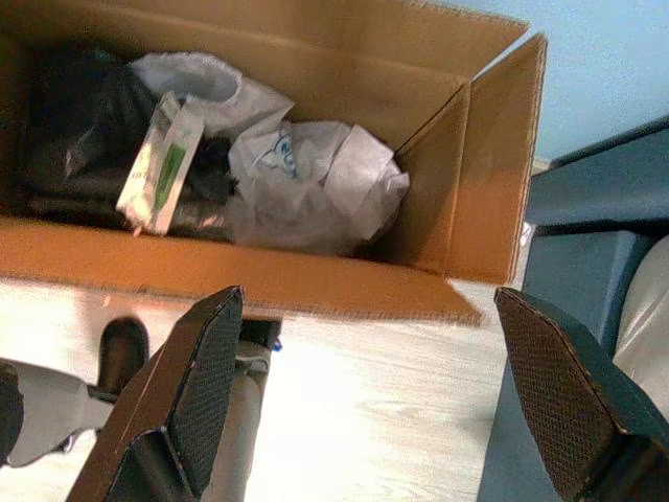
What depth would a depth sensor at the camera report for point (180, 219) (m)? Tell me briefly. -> 0.446 m or so.
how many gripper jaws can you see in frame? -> Two jaws
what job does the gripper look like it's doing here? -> It seems to be putting items into or taking them out of an open cardboard box.
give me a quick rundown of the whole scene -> An open brown cardboard box sits across the top, holding crumpled whitish bags, dark bag-like items and a white-and-green packet. Dark gripper fingers reach in from the bottom over a pale floor. Blue padded furniture is on the right, and a grey object with black parts is at the lower left.
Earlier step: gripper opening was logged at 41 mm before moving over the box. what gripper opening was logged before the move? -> The logged gripper opening was 41 mm.
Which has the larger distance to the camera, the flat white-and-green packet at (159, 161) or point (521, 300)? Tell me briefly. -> The flat white-and-green packet at (159, 161) is the farther one.
